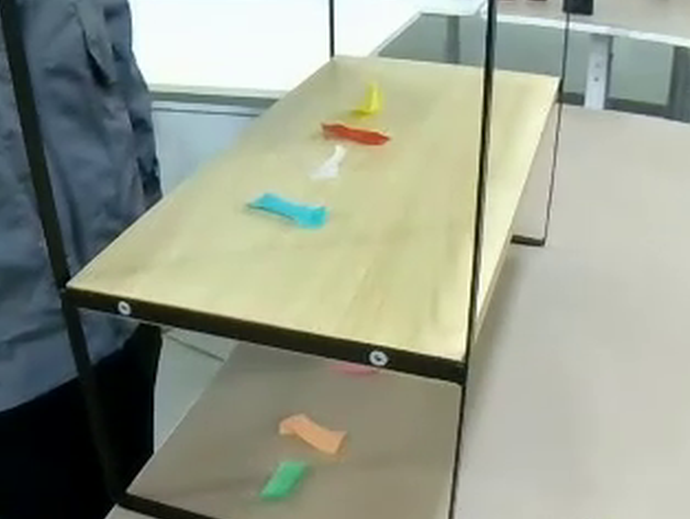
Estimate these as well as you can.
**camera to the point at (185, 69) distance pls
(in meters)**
1.24 meters

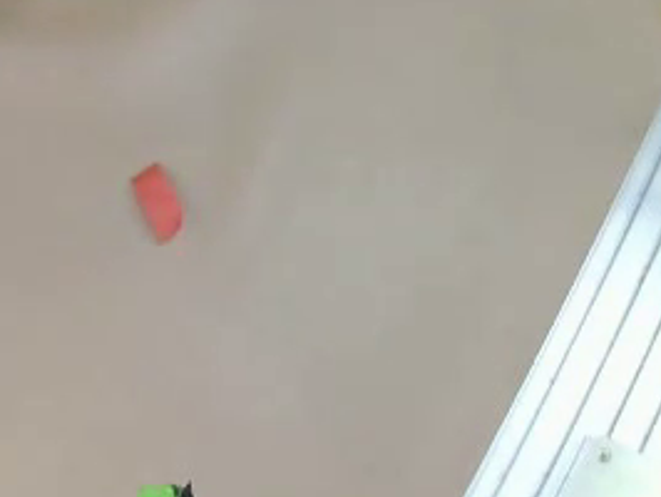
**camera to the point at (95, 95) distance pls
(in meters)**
0.56 meters

